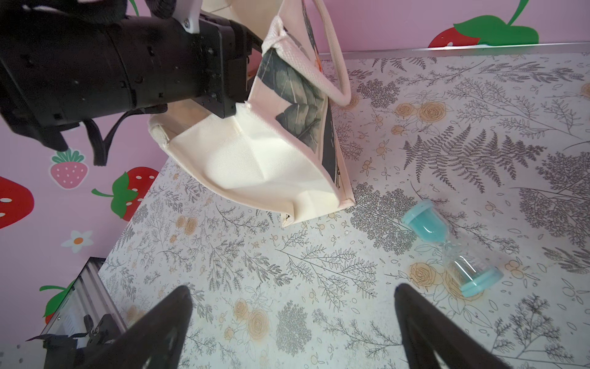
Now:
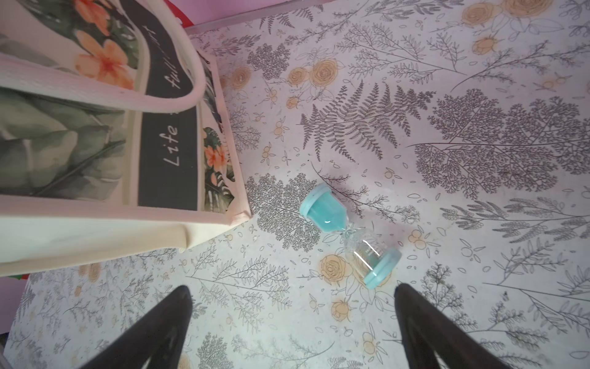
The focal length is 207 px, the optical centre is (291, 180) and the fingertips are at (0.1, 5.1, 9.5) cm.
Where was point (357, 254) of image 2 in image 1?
[458, 264]
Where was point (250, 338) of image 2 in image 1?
[331, 315]
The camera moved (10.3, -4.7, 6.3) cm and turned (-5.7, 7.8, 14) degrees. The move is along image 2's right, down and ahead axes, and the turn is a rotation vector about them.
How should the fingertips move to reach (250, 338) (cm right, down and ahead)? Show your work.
Same point in image 1: (331, 315)
Lens distortion: small
With the camera's turn undone = (331, 315) rotated by (5.7, -7.8, -14) degrees = (328, 276)
Shift in x = 328 − 250 = 78 px
Pixels from centre = 328 − 291 = 37 px
Depth = (focal length × move right − pixels from centre × move ahead) / shift = (207 × 10.3 − 37 × 6.3) / 78 = (2132.1 − 233.1) / 78 = 1899 / 78 = 24.3 cm
Right of the camera ≈ -4.8 cm
Down from the camera ≈ 17.3 cm
Offset = (right, down, depth) − fingertips = (-4.8, 17.3, 24.3) − (0.1, 5.1, 9.5) = (-4.9, 12.2, 14.8) cm
Would closing now pinch that exact spot? no
